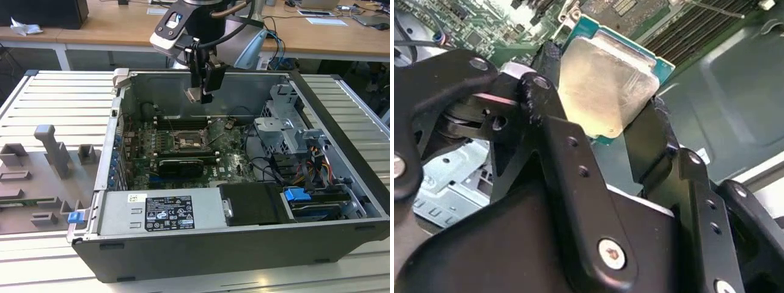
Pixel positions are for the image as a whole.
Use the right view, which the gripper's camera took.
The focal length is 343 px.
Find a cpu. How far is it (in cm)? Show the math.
Location: (605, 84)
Edge pixels: (561, 59), (642, 107)
Span in pixels = √((642 − 561)² + (107 − 59)²) = 94 px
Real span ≈ 4.1 cm
Distance from the camera = focal length × real span ÷ span in pixels = 343 × 4.1 ÷ 94 = 15.0 cm
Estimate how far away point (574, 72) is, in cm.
14.0
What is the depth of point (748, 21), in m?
0.30
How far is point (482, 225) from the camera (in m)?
0.06
